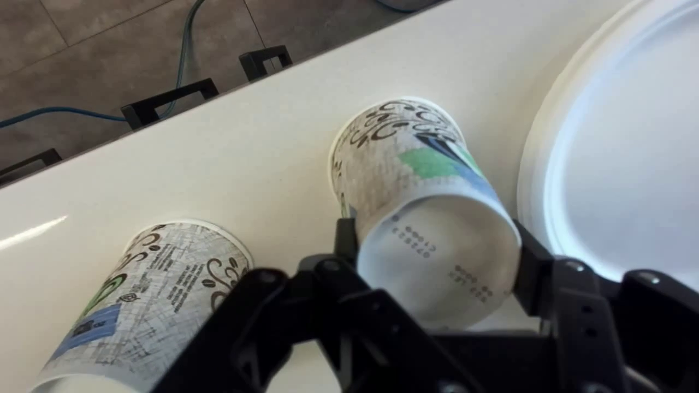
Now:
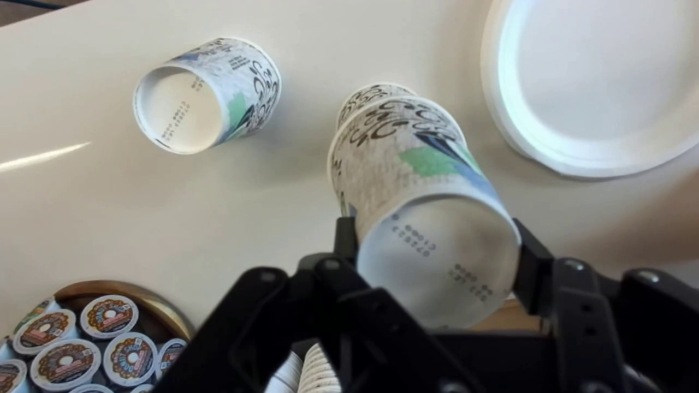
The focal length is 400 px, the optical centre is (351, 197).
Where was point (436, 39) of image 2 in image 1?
hidden
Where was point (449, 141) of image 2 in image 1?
moved
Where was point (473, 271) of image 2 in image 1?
moved
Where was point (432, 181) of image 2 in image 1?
moved
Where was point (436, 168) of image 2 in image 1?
moved
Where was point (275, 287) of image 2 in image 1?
on the gripper
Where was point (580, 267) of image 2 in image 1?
on the gripper
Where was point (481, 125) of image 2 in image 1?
hidden
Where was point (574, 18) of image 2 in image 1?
[633, 137]
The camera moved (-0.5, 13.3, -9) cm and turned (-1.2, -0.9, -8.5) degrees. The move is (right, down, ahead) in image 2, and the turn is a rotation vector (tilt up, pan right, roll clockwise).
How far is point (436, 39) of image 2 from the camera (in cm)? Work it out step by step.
In image 1: hidden, so can't triangulate
Depth: about 34.4 cm
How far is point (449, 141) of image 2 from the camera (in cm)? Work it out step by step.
In image 1: it moved, so can't triangulate
Depth: about 17.8 cm
